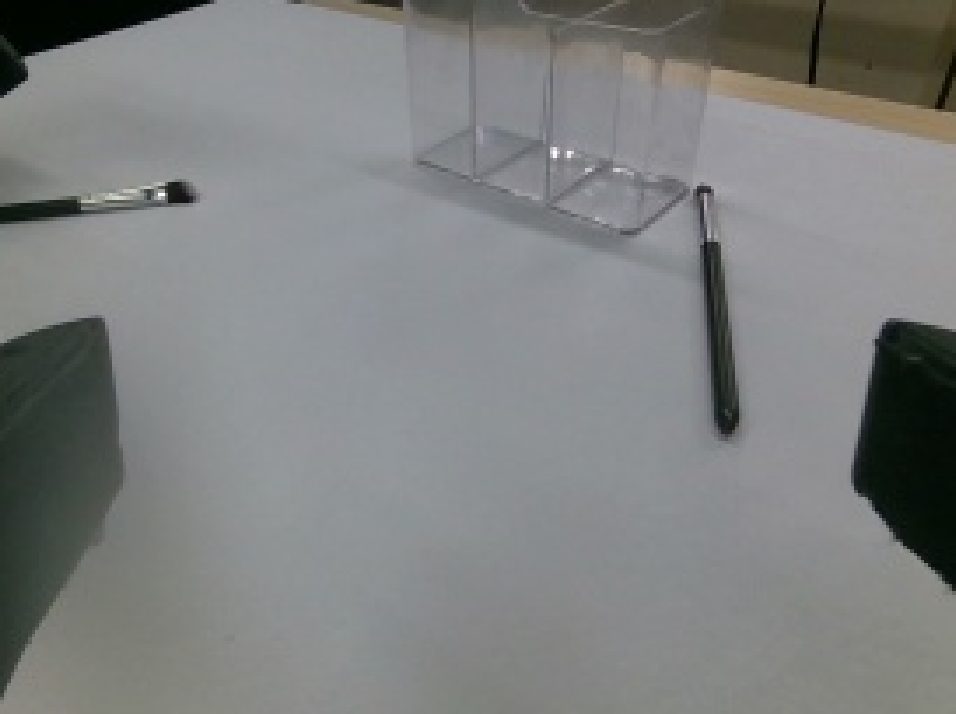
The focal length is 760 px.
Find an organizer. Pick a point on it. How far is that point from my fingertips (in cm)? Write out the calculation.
Where the fingertips would meet: at (475, 336), depth ≈ 11.2 cm
Organizer: at (558, 22), depth ≈ 29.0 cm
Ahead = object depth − fingertip depth = 29.0 − 11.2 = 17.8 cm
Right of the fingertips ≈ 4.6 cm
Down from the fingertips ≈ -11.0 cm
Total distance = √(ahead² + right² + down²) = √(17.8² + 4.6² + (-11.0)²) = 21.4 cm
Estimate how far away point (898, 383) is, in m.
0.08
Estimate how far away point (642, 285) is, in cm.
28.9
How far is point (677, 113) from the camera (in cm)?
30.4
